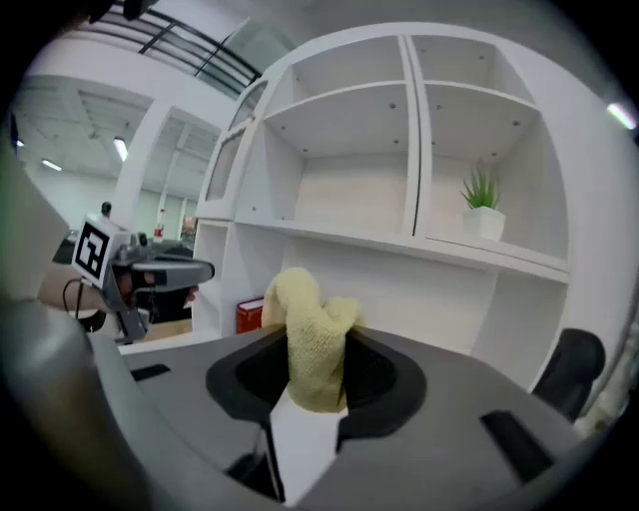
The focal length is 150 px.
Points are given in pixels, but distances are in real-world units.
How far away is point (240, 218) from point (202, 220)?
0.273m

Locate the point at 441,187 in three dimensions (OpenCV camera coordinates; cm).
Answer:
(34.5, -18.6, 34.0)

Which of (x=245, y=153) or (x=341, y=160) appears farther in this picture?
(x=341, y=160)

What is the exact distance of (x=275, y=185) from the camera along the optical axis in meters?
0.459

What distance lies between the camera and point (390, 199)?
41.2 centimetres

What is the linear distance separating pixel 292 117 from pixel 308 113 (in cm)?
5.1

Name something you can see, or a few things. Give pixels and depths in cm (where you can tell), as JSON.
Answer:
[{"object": "black chair", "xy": [569, 369]}, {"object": "small potted plant", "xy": [482, 205]}, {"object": "yellow cloth", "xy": [312, 343], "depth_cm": 7.5}]

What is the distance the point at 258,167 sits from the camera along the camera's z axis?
386 millimetres

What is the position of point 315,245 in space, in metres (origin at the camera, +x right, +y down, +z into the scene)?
(-0.018, -0.027, 0.530)

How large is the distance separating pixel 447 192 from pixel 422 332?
0.408 meters

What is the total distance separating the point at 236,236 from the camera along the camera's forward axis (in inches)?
14.87

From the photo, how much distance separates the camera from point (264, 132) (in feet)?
1.189

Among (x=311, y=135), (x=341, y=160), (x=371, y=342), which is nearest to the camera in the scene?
(x=371, y=342)

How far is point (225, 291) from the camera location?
37.2 centimetres

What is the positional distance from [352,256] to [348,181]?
0.837ft

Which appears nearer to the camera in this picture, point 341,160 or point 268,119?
point 268,119

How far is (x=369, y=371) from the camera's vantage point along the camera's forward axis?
0.063 m

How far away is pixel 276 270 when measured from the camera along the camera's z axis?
0.540 meters
